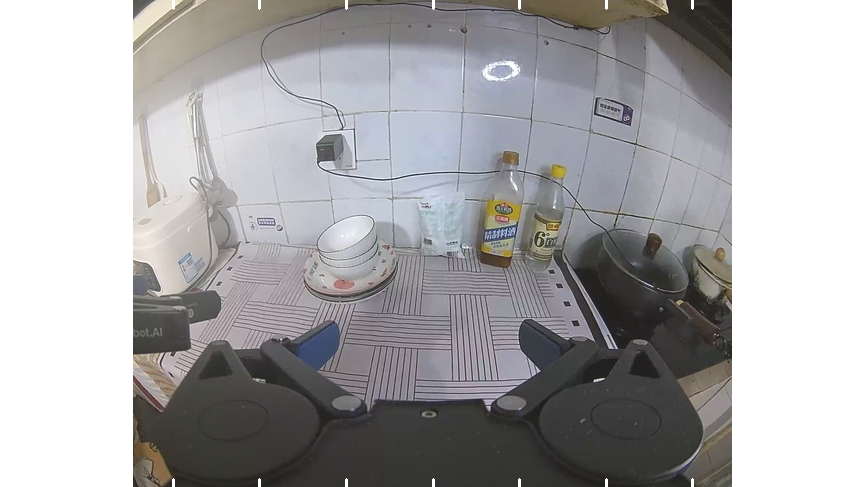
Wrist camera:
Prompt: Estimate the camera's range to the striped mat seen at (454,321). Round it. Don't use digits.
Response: Fifty centimetres

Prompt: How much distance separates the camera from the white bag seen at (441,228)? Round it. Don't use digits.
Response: Sixty-two centimetres

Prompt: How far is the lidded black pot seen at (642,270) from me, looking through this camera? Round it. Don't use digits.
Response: Forty-eight centimetres

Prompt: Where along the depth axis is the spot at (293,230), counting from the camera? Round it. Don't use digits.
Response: Sixty-nine centimetres

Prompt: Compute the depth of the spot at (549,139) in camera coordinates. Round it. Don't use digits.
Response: Fifty-four centimetres

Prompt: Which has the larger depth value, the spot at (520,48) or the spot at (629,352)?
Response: The spot at (520,48)

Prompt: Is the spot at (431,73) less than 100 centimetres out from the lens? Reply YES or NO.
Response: YES

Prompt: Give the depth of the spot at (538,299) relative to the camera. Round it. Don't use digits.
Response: Fifty-five centimetres

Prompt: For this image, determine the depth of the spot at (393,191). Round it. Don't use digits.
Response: Sixty-three centimetres

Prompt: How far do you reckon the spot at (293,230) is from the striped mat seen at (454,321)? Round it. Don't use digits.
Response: Forty-nine centimetres

